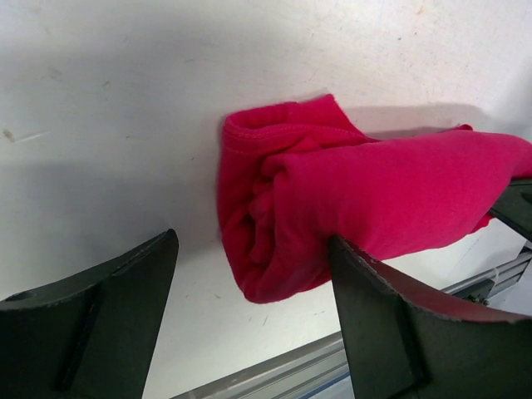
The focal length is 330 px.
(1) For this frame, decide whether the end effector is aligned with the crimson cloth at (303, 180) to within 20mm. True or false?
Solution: False.
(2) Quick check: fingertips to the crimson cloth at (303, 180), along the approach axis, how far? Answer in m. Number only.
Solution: 0.011
